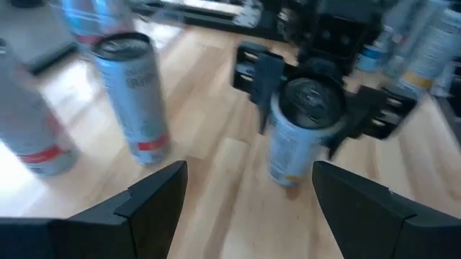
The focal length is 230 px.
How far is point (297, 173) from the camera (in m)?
0.249
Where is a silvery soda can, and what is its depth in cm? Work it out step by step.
Location: (305, 128)
Endpoints: (271, 113), (321, 148)
Apparent size = sqrt((321 - 271)^2 + (148 - 113)^2) = 61 px
True size: about 5.5 cm
Depth = focal length * true size / apparent size = 230 * 5.5 / 61 = 20.7 cm
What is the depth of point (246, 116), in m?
0.391
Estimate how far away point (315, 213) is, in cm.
28.1
